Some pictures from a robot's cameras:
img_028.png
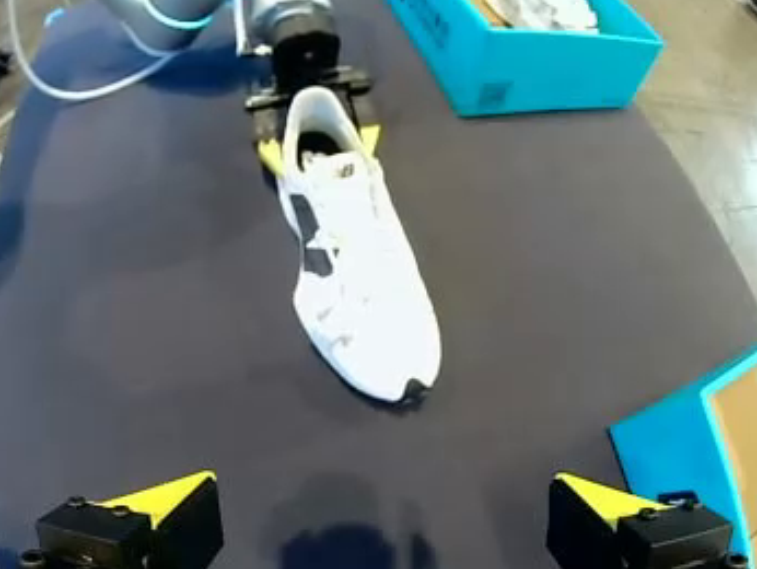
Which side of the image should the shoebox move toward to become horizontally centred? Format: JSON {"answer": "left"}
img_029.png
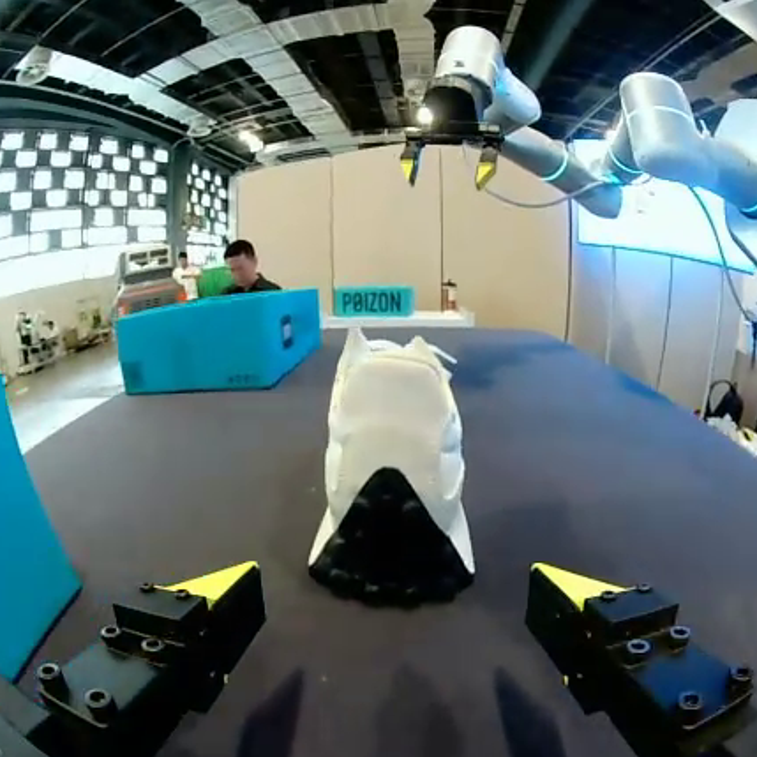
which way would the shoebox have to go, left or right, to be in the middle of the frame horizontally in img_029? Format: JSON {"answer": "right"}
